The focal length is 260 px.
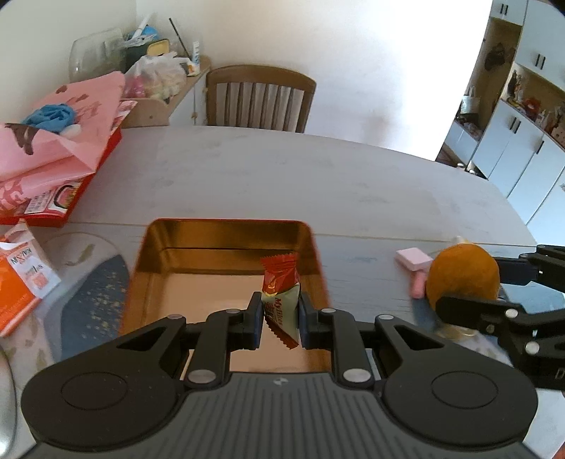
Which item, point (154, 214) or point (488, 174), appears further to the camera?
point (488, 174)

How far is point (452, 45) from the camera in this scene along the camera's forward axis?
81.9 centimetres

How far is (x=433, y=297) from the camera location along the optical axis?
14.3cm

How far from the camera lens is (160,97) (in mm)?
558

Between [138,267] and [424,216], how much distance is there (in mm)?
468

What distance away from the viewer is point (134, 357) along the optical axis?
63 mm

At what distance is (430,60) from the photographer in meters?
0.906

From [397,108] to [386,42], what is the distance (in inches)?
14.04

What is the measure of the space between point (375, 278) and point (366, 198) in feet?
0.553

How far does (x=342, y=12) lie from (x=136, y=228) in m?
1.114

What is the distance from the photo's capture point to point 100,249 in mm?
302

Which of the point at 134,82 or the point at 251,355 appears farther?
the point at 134,82

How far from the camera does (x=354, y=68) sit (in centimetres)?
98.3

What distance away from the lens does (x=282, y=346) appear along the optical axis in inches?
10.21

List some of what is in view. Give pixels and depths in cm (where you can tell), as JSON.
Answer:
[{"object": "wooden chair", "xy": [260, 99], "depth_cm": 103.6}, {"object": "open red tin", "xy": [307, 234], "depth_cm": 29.2}, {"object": "pink eraser block", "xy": [413, 257], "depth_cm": 34.7}, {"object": "orange packet", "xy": [21, 279]}]

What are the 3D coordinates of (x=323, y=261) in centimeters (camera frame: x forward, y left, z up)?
(34.3, -5.7, -3.5)

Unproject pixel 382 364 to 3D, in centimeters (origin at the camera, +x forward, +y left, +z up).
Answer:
(7.6, -3.4, -4.3)

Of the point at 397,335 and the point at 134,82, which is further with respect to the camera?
the point at 134,82
